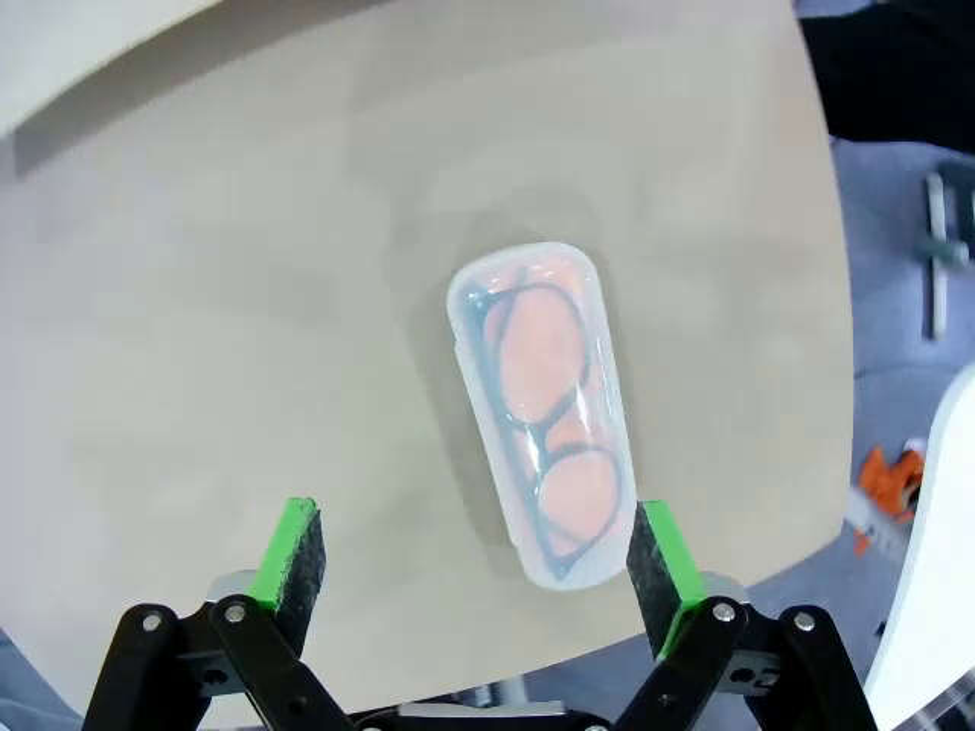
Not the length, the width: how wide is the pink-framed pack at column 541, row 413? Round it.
7 cm
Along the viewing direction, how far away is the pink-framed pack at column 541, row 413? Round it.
25 cm
